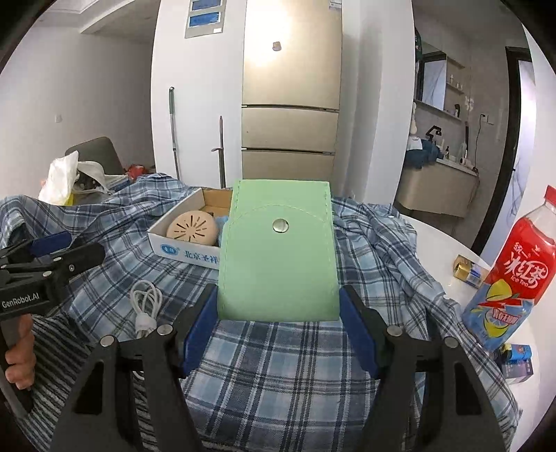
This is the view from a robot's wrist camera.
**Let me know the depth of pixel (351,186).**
1546 mm

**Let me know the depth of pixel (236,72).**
1259 mm

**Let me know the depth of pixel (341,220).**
388 mm

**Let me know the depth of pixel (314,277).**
120 mm

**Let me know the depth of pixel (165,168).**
1678 mm

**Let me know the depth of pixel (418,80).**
1671 mm

